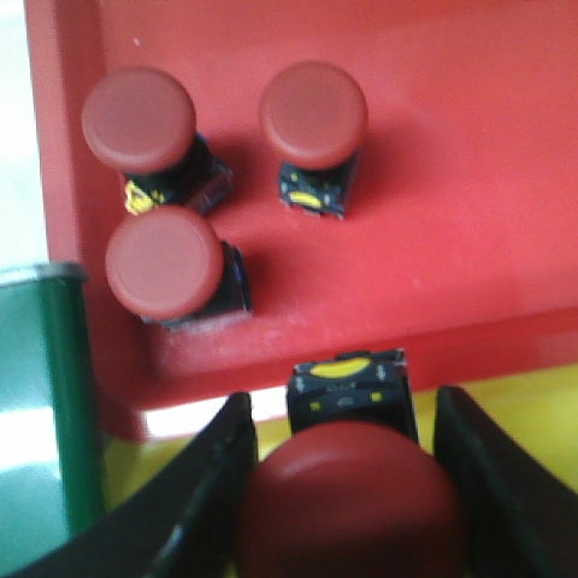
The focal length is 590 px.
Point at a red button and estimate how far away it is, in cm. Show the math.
Position in the image: (163, 253)
Edges: (108, 282), (220, 246)
Apparent size = √((220 - 108)² + (282 - 246)²) = 118 px
Physical size ≈ 3.8 cm
Distance from the camera = focal length × physical size / apparent size = 590 × 3.8 / 118 = 19.0 cm
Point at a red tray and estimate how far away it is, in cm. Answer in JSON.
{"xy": [537, 222], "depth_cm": 28.1}
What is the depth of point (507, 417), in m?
0.265
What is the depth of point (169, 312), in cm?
19.7
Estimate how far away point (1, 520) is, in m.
0.189
